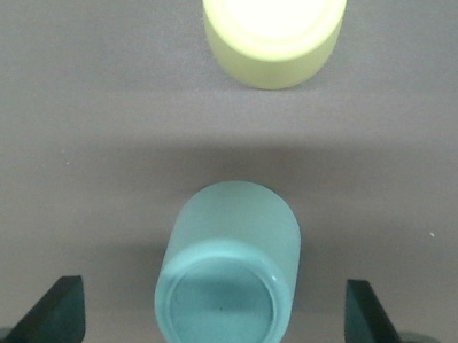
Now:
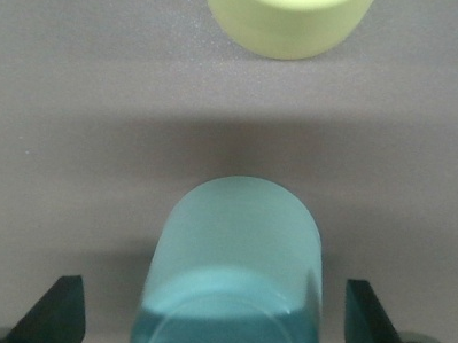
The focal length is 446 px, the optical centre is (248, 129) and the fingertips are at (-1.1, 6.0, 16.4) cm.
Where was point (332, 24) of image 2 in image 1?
[302, 67]
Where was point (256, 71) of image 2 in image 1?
[247, 98]
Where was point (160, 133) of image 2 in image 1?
[171, 147]
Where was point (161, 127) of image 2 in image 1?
[172, 143]
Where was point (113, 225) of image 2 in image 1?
[134, 221]
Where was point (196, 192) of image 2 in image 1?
[202, 193]
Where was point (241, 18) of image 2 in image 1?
[234, 64]
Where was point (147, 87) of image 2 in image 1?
[162, 111]
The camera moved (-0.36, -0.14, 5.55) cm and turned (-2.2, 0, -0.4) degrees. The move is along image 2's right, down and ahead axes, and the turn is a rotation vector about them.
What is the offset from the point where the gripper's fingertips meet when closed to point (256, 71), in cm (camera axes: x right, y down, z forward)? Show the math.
In image 1: (247, 98)
Lens distortion: small, but there's too little parallax to triangulate reliably
Estimated depth ≈ 19.8 cm
Right of the camera = (x − centre x) × depth / focal length = (256 − 248) × 19.8 / 446 = 0.4 cm
Down from the camera = (y − centre y) × depth / focal length = (71 − 129) × 19.8 / 446 = -2.6 cm
From the fingertips = (right, down, depth) − fingertips = (0.4, -2.6, 19.8) − (-1.1, 6.0, 16.4) = (1.5, -8.6, 3.4) cm
Between the fingers? no
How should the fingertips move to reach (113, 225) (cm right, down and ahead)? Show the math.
In image 1: (134, 221)
Lens distortion: small
Corrected for the turn = (134, 221) rotated by (2.2, 0, 0.4) degrees = (134, 202)
Parallax in y = 202 − 225 = -23 px
Pixels from centre = 202 − 129 = 73 px
Depth = (focal length × move down − pixels from centre × move ahead) / parallax = (446 × (-0.14) − 73 × 5.55) / (-23) = (-62.44 − 405.15) / (-23) = -467.59 / (-23) = 20.3 cm
Right of the camera = (x − centre x) × depth / focal length = (113 − 248) × 20.3 / 446 = -6.1 cm
Down from the camera = (y − centre y) × depth / focal length = (225 − 129) × 20.3 / 446 = 4.4 cm
From the fingertips = (right, down, depth) − fingertips = (-6.1, 4.4, 20.3) − (-1.1, 6.0, 16.4) = (-5.0, -1.6, 3.9) cm
Between the fingers? no
